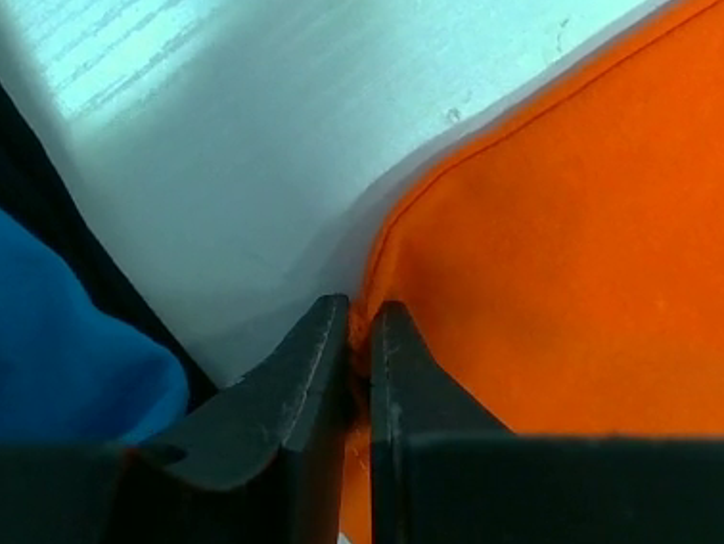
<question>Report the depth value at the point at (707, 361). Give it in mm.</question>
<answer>~153 mm</answer>
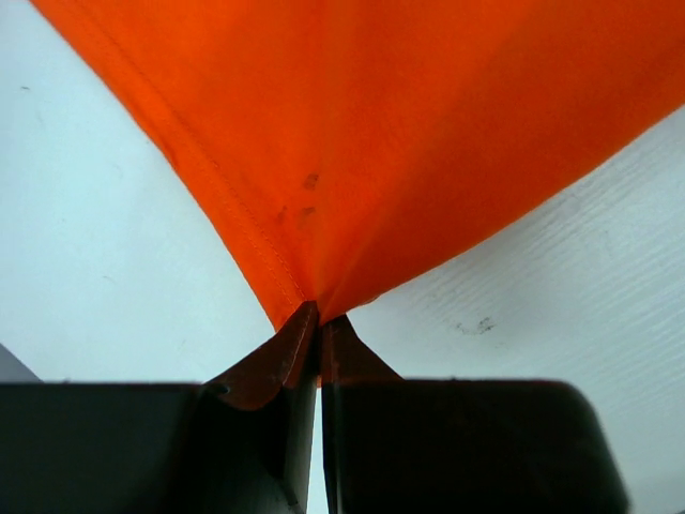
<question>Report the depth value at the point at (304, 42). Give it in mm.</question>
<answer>~149 mm</answer>
